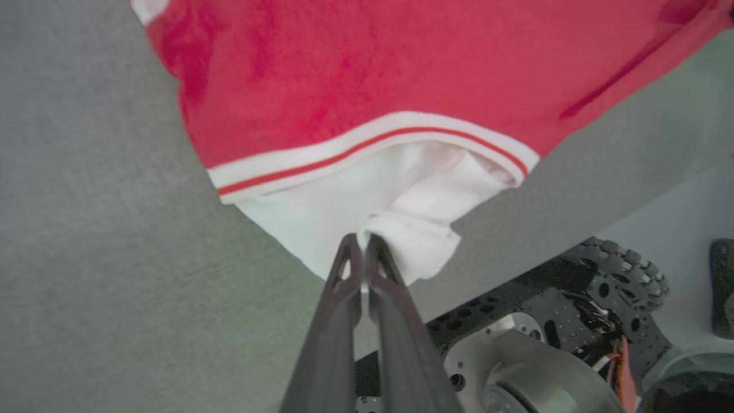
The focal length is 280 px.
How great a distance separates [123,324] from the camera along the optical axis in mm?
134

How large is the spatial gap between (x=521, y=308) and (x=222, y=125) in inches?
19.69

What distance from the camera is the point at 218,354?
14.8 centimetres

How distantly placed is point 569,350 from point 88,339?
2.106 ft

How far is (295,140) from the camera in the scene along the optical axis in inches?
5.48

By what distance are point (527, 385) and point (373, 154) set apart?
0.364m

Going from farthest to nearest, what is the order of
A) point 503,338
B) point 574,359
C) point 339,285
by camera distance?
point 503,338 > point 574,359 > point 339,285

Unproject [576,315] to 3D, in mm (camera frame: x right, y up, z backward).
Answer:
(376, -179, -496)

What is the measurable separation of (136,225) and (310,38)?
0.408 ft

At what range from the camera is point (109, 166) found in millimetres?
124

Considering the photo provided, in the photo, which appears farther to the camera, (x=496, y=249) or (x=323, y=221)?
(x=496, y=249)

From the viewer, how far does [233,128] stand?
0.435 feet

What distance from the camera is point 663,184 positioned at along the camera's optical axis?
0.227 m

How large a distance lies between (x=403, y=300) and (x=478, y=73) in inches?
5.79

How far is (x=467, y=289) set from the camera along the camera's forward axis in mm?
190

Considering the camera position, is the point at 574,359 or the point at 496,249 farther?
the point at 574,359

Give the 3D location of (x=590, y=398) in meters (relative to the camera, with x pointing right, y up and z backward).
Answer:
(0.260, -0.214, -0.314)

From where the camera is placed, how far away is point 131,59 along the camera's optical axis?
0.403ft

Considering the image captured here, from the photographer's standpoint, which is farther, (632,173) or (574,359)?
(574,359)

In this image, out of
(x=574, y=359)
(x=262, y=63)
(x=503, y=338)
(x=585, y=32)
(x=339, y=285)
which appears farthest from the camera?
(x=503, y=338)

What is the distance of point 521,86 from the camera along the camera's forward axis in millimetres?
167

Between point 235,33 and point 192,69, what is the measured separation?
0.086 feet

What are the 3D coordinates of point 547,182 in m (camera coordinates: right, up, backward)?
(0.123, 0.024, -0.191)
